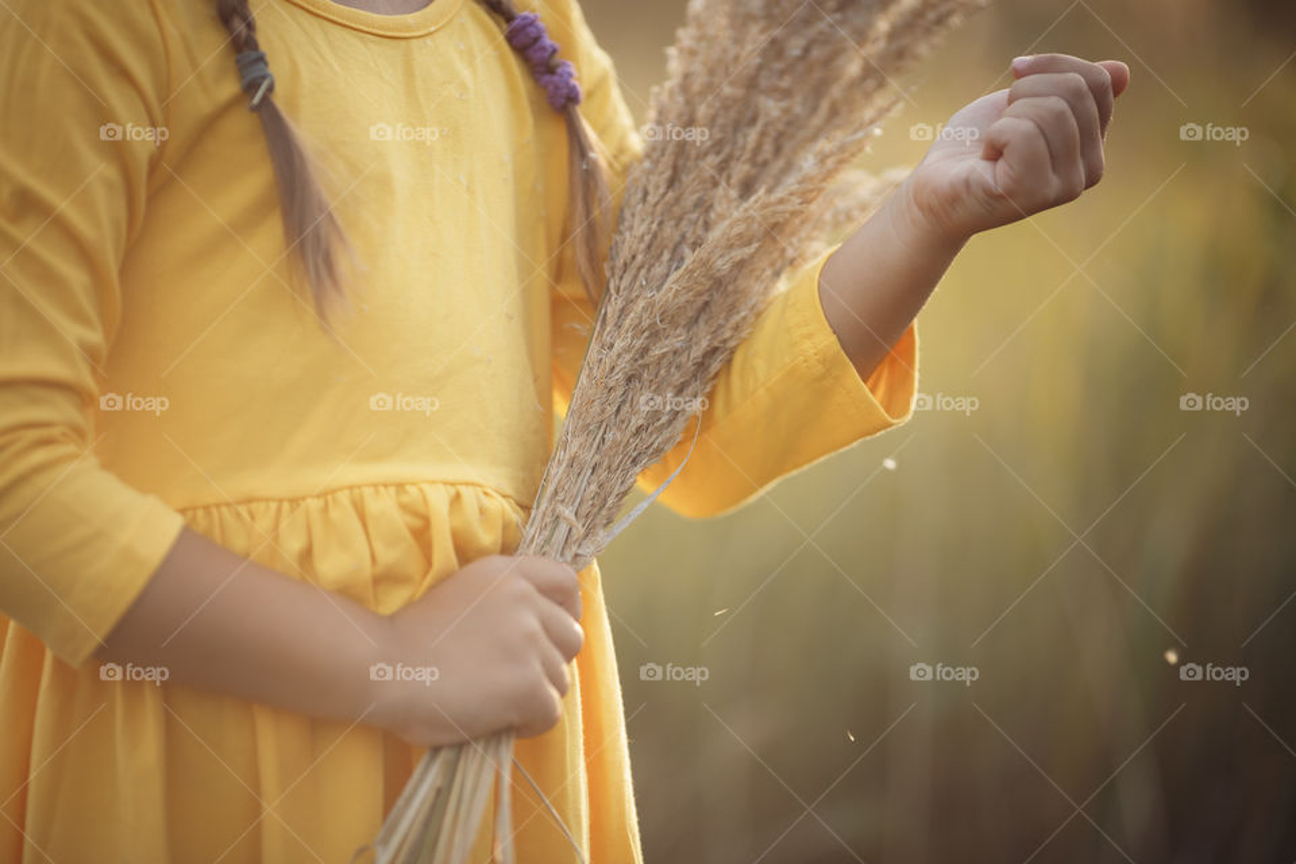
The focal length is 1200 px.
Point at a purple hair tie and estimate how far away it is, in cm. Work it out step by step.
Location: (542, 58)
Edges: (516, 18), (573, 104)
Span in pixels = √((573 − 516)² + (104 − 18)²) = 103 px
Actual span ≈ 4.0 cm
Distance = focal length × actual span ÷ span in pixels = 1200 × 4.0 ÷ 103 = 46.6 cm
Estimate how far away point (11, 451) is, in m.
0.34
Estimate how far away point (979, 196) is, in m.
0.39
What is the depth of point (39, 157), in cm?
35.2
